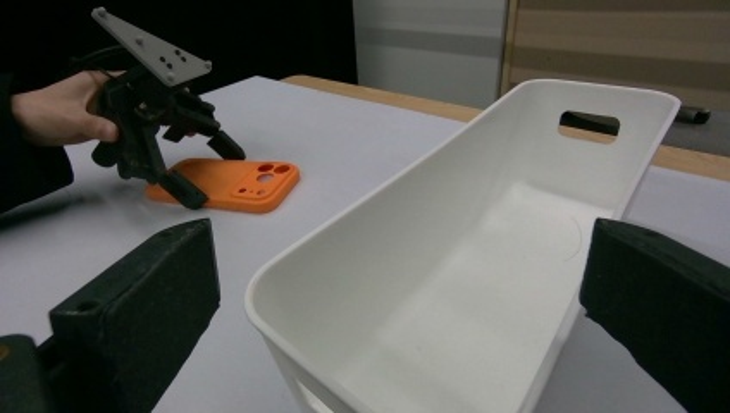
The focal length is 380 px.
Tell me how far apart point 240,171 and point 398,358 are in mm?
262

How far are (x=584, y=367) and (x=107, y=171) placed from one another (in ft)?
1.65

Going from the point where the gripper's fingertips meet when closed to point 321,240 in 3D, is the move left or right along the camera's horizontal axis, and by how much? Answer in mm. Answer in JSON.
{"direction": "left", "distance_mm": 27}

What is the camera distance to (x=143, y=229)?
0.34 metres

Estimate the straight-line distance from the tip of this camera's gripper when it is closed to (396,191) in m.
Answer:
0.08

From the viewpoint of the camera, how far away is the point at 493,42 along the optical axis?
140.2 centimetres

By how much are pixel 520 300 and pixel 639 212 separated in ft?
0.46

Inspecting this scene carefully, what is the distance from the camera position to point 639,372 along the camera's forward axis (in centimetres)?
18.7

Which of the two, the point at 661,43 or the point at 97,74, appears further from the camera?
the point at 661,43

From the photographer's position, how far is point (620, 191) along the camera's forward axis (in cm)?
27.9

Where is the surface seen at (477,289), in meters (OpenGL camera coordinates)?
(0.072, -0.054, -0.239)

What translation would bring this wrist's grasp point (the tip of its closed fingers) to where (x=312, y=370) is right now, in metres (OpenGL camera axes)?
(-0.024, -0.041, 0.004)

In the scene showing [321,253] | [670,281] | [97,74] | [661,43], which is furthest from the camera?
[661,43]

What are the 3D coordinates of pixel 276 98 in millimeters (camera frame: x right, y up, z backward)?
(-143, 175, -610)

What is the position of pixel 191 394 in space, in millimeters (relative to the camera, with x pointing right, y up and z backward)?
(-93, -102, -201)

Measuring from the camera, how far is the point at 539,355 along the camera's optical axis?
0.653 ft

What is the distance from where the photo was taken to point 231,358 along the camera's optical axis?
0.22 meters

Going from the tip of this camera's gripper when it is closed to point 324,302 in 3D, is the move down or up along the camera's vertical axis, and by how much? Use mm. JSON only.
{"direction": "down", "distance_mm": 38}

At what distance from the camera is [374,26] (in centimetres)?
170.7

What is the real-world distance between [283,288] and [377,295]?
0.236 ft

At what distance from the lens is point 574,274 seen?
0.795 ft

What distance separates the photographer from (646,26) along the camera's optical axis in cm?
109.6

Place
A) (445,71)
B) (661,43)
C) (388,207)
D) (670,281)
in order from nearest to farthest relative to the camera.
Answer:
(670,281) < (388,207) < (661,43) < (445,71)

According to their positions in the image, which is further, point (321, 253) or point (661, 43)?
point (661, 43)

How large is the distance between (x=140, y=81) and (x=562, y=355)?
0.37 meters

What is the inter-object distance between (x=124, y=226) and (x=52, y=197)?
0.434 feet
